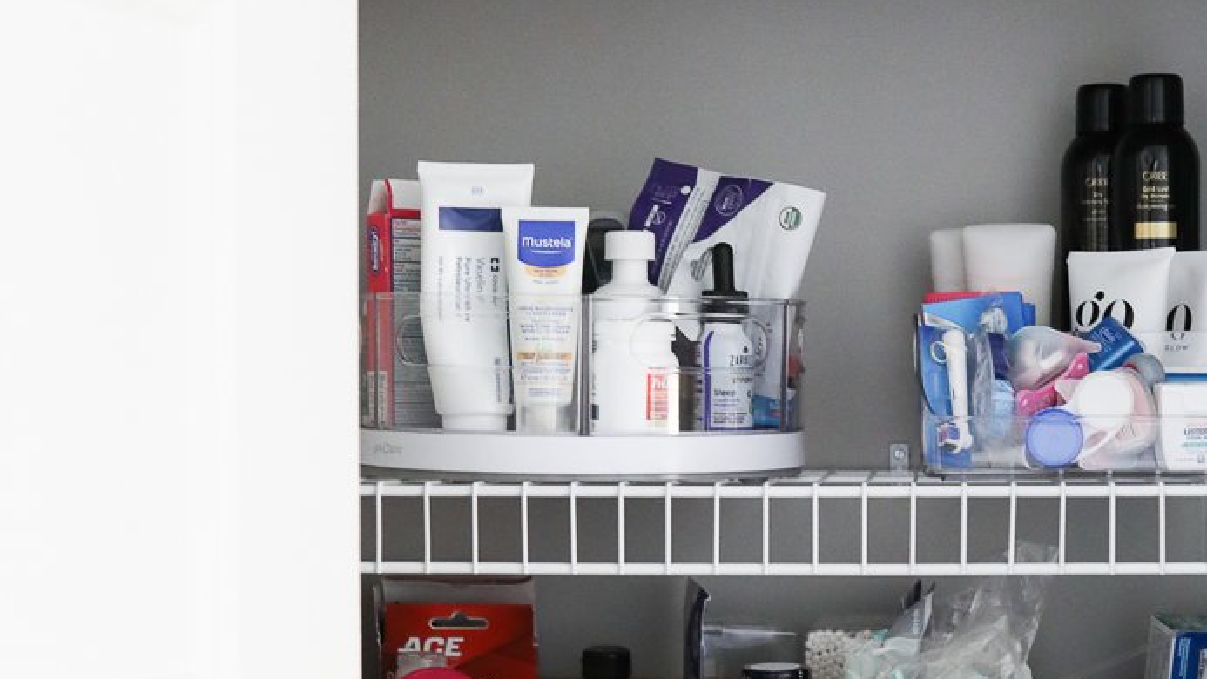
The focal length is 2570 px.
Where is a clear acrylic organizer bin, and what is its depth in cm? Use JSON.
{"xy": [586, 401], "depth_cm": 145.1}
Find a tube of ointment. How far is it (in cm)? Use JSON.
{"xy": [467, 289], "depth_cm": 144.6}
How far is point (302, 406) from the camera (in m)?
1.098
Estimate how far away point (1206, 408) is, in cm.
145.0
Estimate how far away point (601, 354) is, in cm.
144.2
